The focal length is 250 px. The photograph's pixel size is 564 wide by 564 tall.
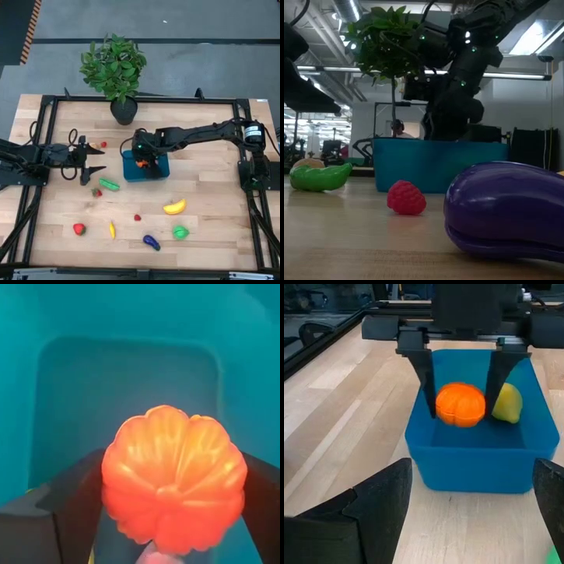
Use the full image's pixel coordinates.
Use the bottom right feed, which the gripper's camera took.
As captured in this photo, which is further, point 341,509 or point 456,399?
point 456,399

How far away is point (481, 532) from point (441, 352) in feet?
0.741

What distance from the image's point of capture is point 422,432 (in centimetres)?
25.8

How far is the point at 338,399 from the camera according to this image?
0.390 metres

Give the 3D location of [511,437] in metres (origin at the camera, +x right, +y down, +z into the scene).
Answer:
(0.103, 0.016, 0.286)

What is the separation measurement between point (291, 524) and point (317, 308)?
422.7cm

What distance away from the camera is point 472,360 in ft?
1.098

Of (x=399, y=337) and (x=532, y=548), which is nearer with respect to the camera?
(x=532, y=548)

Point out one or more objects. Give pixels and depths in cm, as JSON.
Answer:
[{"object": "yellow fruit", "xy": [508, 403], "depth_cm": 28.6}, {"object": "orange pumpkin", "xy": [460, 404], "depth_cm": 24.3}, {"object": "tupperware", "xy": [473, 466], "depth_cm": 20.3}]

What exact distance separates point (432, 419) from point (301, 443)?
0.161 m

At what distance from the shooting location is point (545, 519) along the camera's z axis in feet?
0.289

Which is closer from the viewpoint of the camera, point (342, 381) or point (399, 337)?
point (399, 337)

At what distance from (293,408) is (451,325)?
292 millimetres

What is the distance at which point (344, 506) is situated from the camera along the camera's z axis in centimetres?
6.5

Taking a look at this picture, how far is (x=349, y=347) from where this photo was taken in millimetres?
546

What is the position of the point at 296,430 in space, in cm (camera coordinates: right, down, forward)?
(-16.2, 0.8, 34.0)

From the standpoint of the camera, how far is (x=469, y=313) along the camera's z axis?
0.173 m

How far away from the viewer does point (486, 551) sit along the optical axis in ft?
0.634
